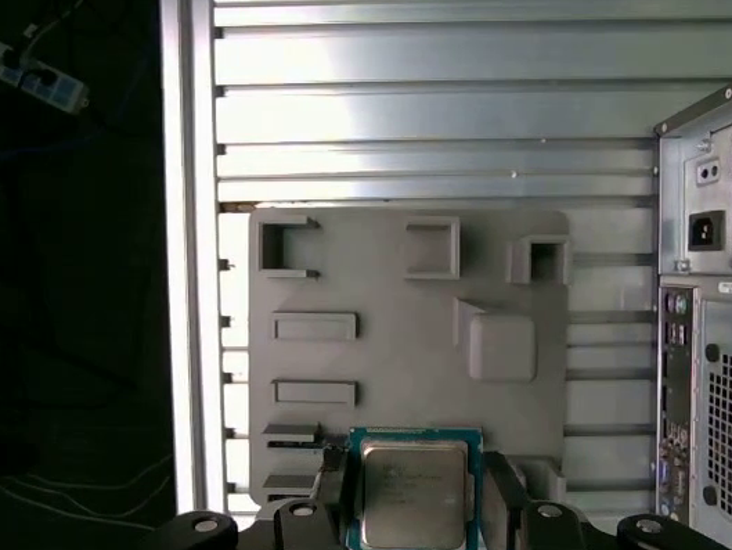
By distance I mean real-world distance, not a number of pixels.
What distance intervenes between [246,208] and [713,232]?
0.991 feet

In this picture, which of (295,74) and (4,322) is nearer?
(295,74)

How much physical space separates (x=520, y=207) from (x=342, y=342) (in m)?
0.154

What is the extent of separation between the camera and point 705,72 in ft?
1.193

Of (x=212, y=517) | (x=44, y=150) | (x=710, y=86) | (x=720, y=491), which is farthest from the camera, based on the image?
(x=44, y=150)

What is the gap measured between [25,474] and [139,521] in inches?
11.40

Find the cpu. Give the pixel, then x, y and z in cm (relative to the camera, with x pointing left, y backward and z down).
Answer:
[411, 493], at (-1.3, -15.2, 6.2)

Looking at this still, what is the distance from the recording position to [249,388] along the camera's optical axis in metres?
0.382

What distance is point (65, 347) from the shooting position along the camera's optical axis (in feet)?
4.137

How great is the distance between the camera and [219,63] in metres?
0.389

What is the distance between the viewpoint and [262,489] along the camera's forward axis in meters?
0.358

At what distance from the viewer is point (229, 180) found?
15.37 inches

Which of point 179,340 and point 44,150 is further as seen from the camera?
point 44,150

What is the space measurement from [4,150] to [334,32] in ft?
3.841

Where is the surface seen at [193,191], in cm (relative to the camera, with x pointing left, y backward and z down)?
(12.2, -39.5, -5.8)

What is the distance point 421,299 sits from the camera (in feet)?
1.225

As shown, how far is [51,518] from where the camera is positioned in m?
1.290

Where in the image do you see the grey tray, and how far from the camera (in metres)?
[408,331], 0.374 metres

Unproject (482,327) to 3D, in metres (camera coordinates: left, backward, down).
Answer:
(-0.050, -0.234, 0.023)
